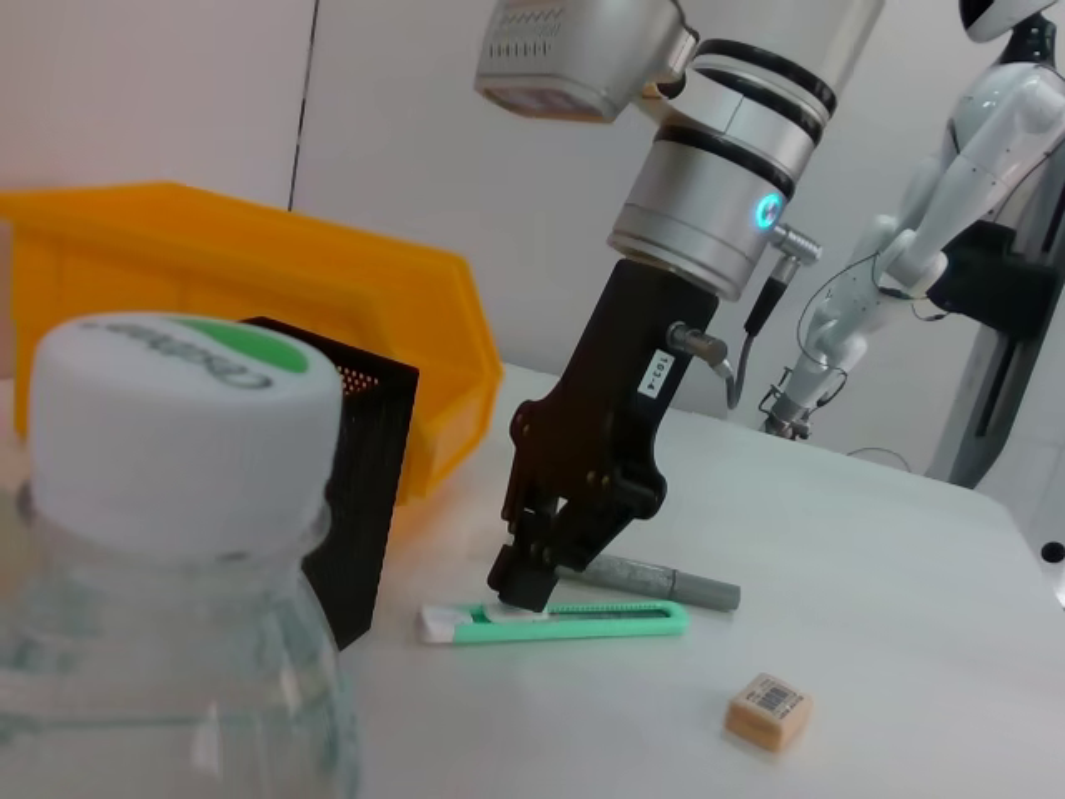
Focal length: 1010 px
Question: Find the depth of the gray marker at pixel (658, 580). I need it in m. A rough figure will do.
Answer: 0.47 metres

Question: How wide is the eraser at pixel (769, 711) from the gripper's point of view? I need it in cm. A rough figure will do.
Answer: 3 centimetres

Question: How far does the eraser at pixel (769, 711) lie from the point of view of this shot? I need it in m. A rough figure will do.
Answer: 0.38 metres

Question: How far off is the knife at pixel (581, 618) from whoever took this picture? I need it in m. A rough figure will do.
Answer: 0.43 metres

